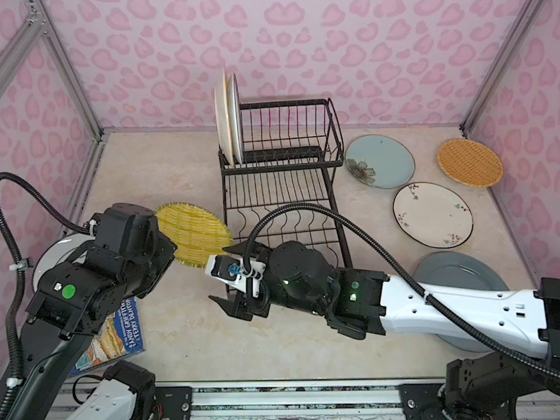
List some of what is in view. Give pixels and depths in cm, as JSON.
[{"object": "star plate yellow rim", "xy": [221, 97], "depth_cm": 72.5}, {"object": "white plate orange sunburst", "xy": [236, 135], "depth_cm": 91.7}, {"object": "white plate small drawings", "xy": [430, 213], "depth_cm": 102.4}, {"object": "orange woven tray", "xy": [471, 163], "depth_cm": 112.7}, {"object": "pale blue flower plate", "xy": [381, 161], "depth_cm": 113.2}]
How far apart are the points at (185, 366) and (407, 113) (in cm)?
94.4
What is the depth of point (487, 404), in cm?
60.7
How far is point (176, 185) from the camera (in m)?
1.094
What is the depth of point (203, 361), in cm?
81.0
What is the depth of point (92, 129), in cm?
122.9
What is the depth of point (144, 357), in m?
0.808
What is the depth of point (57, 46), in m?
1.005
